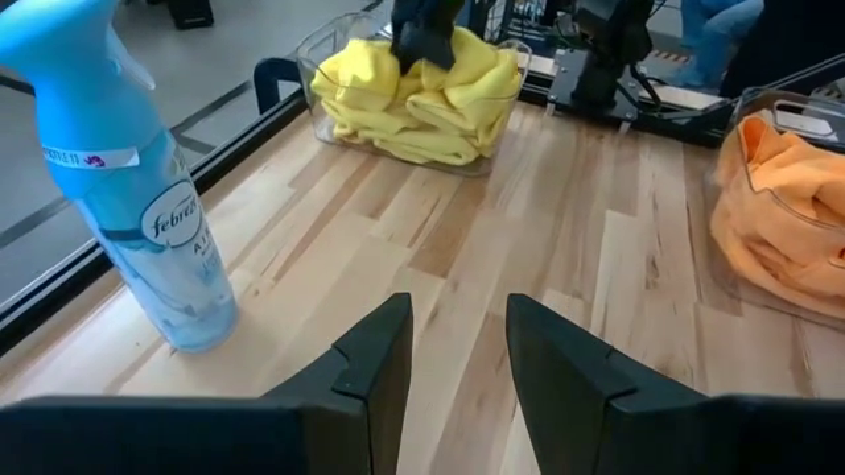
Which side of the fingers is the towel near x=779, y=213 on, and how far over in cm? Answer: right: 29.1 centimeters
Quick one: is the tall light-blue plastic spray bottle near x=115, y=162 leftward of the tool tip? Answer: yes
In the camera on the hand, the tall light-blue plastic spray bottle near x=115, y=162 is how much up or down from the gripper center line in cm? Answer: up: 2.1 centimeters
In the direction the gripper is pointing, how far off is the tall light-blue plastic spray bottle near x=115, y=162 in cm? Answer: 11.0 centimeters
how far is the towel near x=779, y=213 in front of gripper along the direction its pointing
In cm, please. Answer: 25.2 centimeters
